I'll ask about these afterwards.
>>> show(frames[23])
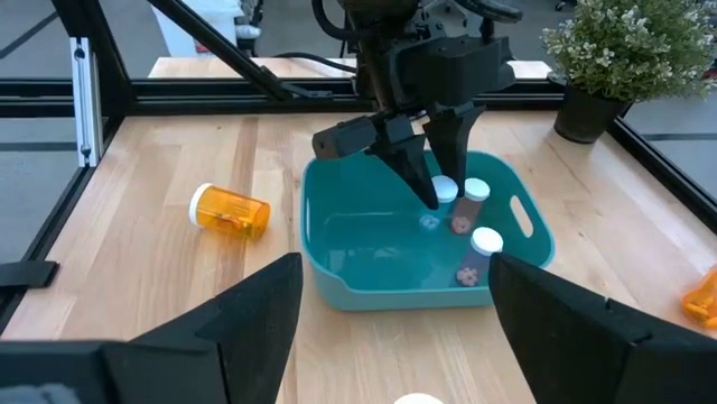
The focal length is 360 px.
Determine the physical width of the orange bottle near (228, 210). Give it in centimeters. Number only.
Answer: 4.2
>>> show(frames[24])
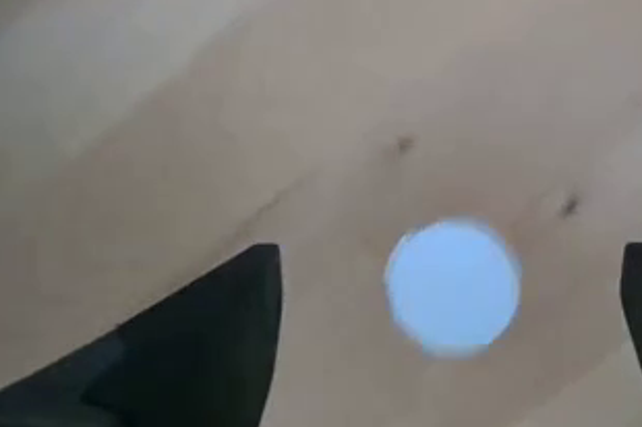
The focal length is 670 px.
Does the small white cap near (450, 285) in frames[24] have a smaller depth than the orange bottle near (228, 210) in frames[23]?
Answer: yep
